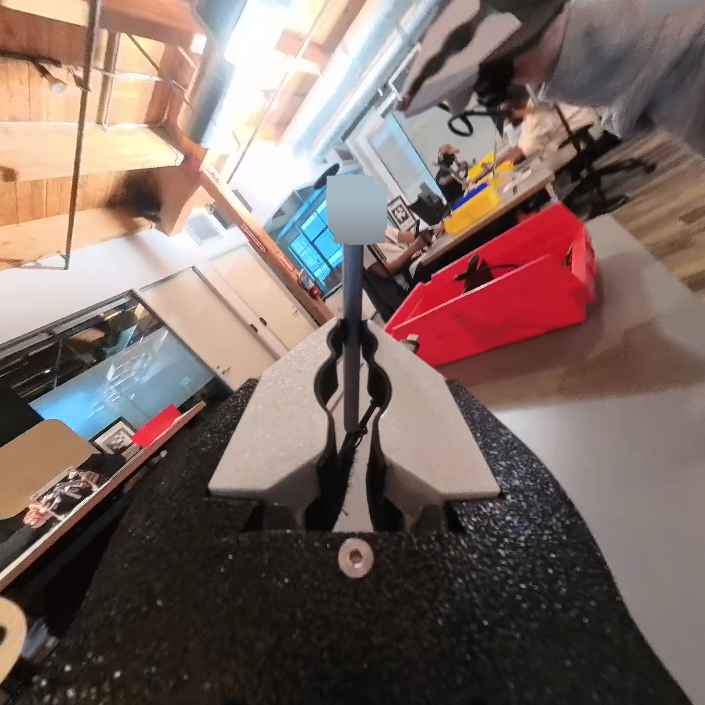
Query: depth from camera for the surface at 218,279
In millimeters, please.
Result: Roughly 4646 millimeters
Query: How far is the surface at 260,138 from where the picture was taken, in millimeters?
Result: Roughly 4538 millimeters
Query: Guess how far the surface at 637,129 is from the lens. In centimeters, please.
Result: Roughly 29.9 centimeters
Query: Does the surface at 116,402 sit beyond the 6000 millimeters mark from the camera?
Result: No
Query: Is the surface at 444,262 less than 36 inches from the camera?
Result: No
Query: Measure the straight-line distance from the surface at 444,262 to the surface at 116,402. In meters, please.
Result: Roughly 3.654 meters
